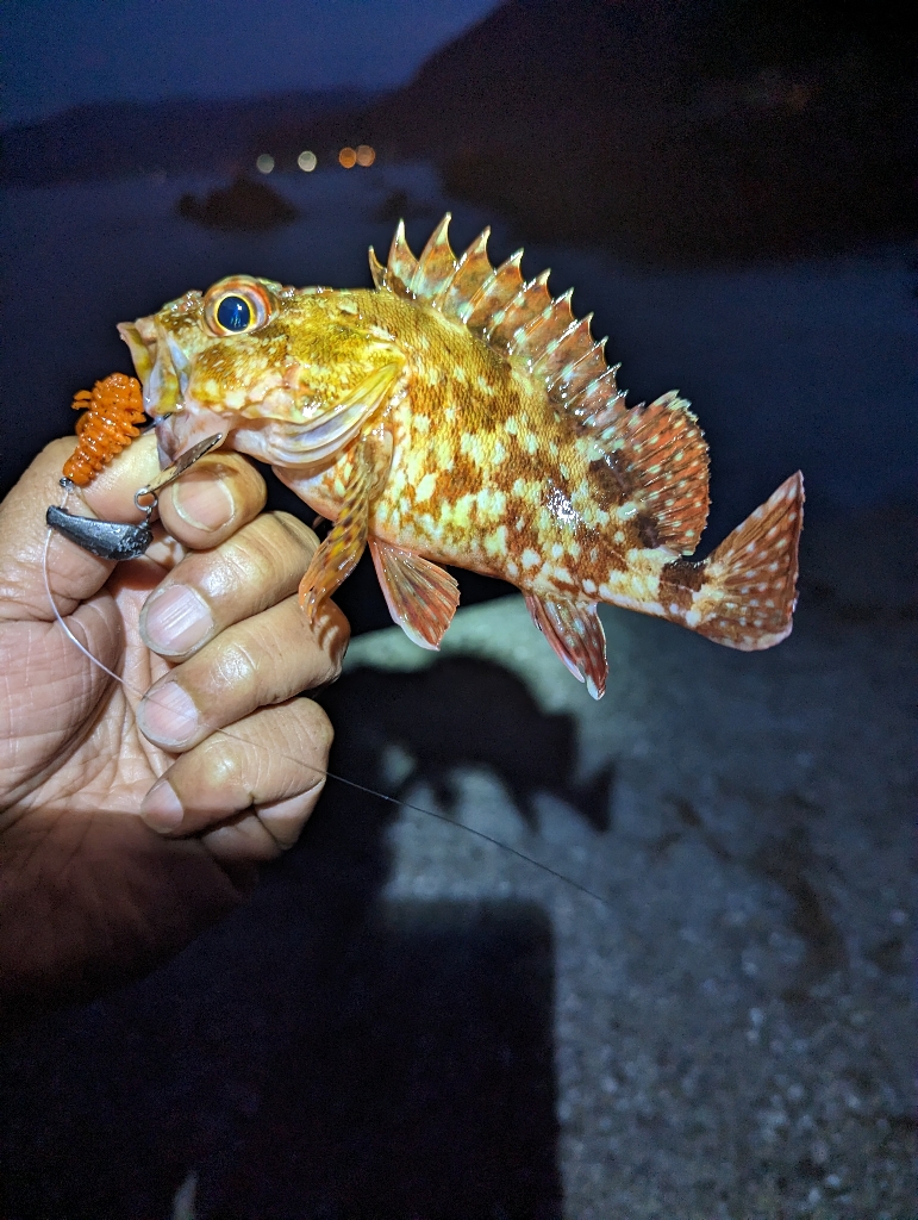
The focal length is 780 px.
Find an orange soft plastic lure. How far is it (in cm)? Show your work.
Location: (104, 424)
Opposite edges: (75, 484), (129, 377)
Size in the image = sqrt((129 - 75)^2 + (484 - 377)^2) = 120 px
Physical size ≈ 2.8 cm
Depth = focal length * physical size / size in the image = 780 * 2.8 / 120 = 18.2 cm
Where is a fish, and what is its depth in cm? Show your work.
Location: (469, 448)
Opposite edges: (148, 316), (792, 595)
Size in the image = sqrt((792 - 148)^2 + (595 - 316)^2) = 702 px
Physical size ≈ 17.2 cm
Depth = focal length * physical size / size in the image = 780 * 17.2 / 702 = 19.1 cm
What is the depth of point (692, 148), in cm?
22.8
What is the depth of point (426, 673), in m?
0.21
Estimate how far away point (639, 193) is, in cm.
22.7
